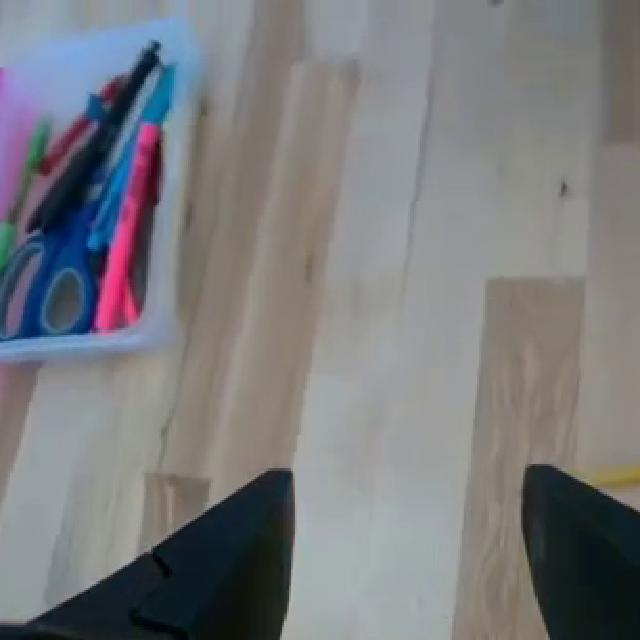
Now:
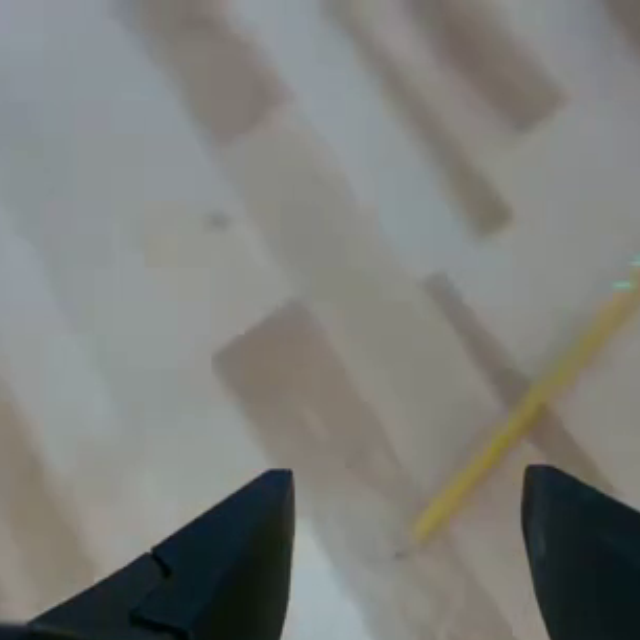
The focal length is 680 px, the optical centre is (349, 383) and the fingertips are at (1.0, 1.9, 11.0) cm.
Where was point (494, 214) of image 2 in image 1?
out of view
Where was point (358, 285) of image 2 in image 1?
[636, 302]
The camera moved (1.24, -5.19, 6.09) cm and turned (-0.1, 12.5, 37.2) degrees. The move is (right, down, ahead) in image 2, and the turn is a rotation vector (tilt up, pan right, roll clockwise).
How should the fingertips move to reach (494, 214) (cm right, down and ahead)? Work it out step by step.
Same point in image 1: out of view, so can't triangulate
Depth by eye ≈ 26.7 cm
Right of the camera = (x - centre x) * depth / focal length = (494 - 349) * 26.7 / 680 = 5.7 cm
Down from the camera = (y - centre y) * depth / focal length = (214 - 383) * 26.7 / 680 = -6.6 cm
From the fingertips = (right, down, depth) - fingertips = (5.7, -6.6, 26.7) - (1.0, 1.9, 11.0) = (4.7, -8.5, 15.7) cm
Between the fingers? no
